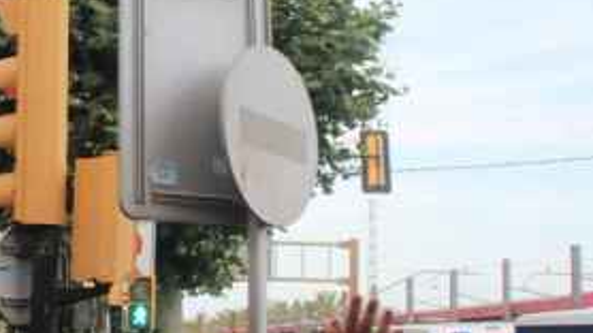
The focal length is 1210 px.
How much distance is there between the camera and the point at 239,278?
24.7 m

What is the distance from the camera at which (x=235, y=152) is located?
12.0ft

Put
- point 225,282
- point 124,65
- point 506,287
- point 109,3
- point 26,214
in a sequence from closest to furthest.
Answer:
point 124,65 < point 26,214 < point 109,3 < point 225,282 < point 506,287

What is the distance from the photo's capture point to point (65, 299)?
6.79m

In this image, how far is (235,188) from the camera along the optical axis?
395 cm

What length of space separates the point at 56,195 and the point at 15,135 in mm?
373

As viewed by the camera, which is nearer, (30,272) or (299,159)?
(299,159)

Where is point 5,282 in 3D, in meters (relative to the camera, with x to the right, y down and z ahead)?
(-1.46, 0.58, 5.93)

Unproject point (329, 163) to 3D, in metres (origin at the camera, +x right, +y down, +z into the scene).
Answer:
(0.58, -0.05, 21.69)

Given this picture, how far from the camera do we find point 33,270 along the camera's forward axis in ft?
16.1

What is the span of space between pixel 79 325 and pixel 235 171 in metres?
13.7

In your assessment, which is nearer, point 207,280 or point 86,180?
point 86,180

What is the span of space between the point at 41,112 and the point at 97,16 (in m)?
14.4

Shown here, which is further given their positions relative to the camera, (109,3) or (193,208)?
(109,3)

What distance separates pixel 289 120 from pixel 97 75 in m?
15.7

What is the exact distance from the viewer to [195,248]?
21.4 metres

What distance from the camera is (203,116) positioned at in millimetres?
3963

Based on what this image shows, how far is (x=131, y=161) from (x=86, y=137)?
15.3 meters

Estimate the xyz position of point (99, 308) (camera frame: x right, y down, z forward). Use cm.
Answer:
(-373, 269, 2257)

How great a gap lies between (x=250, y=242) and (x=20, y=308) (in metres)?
2.71

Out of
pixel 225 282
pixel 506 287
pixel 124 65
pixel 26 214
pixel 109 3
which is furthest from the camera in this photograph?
pixel 506 287

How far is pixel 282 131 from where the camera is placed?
3.85m

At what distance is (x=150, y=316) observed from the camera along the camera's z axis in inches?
589
